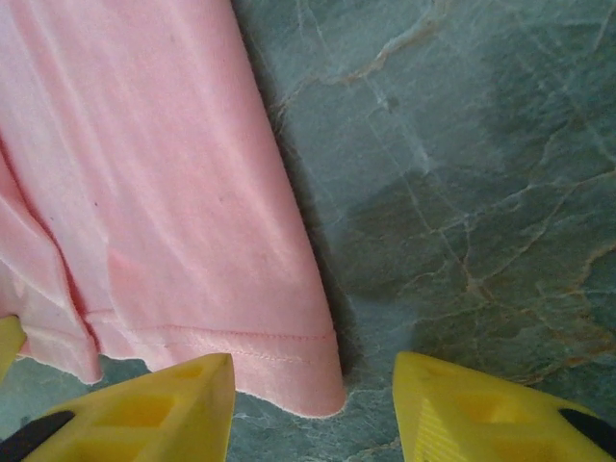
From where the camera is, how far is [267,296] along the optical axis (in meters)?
0.109

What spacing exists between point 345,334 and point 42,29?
14.2 centimetres

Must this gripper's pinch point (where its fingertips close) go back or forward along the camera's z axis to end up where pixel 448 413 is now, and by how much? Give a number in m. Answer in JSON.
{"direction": "back", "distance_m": 0.030}

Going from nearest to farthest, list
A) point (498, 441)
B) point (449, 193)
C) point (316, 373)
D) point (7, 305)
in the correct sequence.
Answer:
point (498, 441) < point (449, 193) < point (316, 373) < point (7, 305)

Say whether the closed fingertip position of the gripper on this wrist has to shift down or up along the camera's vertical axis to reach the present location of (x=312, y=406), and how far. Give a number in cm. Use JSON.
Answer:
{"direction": "down", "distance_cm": 1.8}

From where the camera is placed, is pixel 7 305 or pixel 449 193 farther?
pixel 7 305

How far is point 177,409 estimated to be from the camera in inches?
2.55

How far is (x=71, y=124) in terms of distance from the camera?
13.6cm

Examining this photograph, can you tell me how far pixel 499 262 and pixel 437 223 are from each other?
15mm

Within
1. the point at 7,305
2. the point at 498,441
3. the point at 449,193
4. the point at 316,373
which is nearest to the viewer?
the point at 498,441

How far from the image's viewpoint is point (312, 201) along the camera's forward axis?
0.097m

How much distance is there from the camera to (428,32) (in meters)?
0.071

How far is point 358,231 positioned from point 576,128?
48 millimetres

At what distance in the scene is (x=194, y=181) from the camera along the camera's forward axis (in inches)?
4.40

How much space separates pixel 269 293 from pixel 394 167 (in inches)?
2.00

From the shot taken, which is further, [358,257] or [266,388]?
[266,388]

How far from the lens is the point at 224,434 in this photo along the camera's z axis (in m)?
0.085

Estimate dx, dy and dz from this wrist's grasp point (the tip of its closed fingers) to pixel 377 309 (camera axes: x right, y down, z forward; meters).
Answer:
(0.017, -0.014, 0.005)

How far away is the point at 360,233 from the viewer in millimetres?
93

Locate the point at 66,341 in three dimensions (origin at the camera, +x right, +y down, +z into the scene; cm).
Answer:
(-13.0, 6.0, 19.8)

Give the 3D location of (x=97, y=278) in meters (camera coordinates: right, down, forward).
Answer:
(-0.096, 0.023, 0.168)

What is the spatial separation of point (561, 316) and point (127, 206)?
5.26 inches

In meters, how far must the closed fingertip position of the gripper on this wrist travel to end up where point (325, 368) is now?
0.015

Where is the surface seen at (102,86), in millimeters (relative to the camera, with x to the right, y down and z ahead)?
(-68, -46, 121)

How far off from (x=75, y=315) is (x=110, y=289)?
0.161ft

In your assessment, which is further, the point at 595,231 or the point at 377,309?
the point at 377,309

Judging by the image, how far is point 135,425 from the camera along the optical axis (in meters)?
0.072
